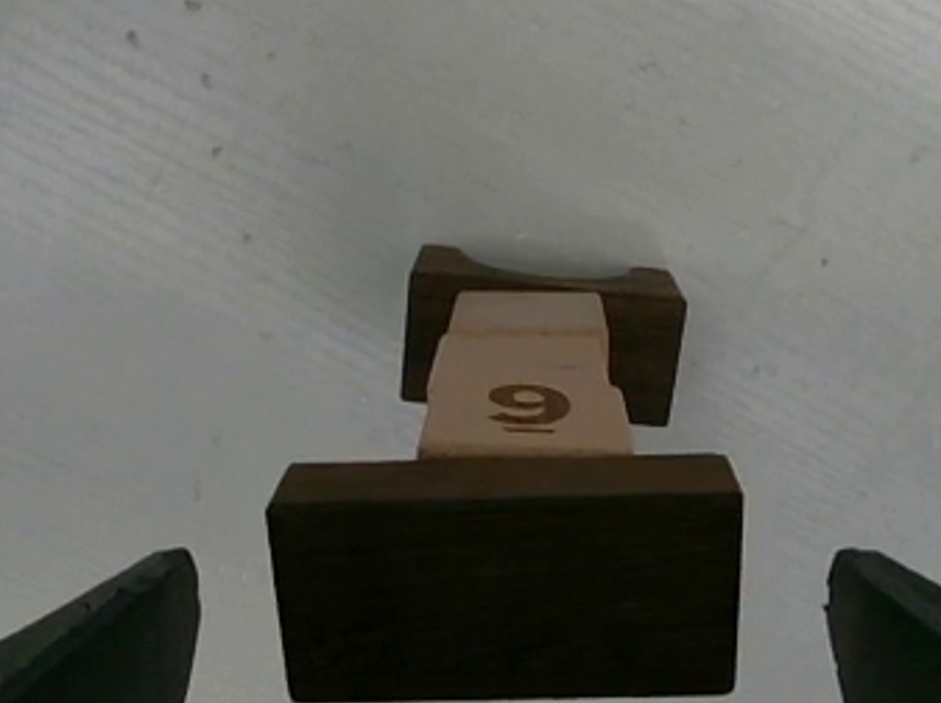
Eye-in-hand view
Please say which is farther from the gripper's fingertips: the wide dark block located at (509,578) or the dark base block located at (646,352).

the dark base block

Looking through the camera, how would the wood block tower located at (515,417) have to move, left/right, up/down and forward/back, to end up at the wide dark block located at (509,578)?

left: 0.0 centimeters, down: 2.1 centimeters, back: 2.0 centimeters

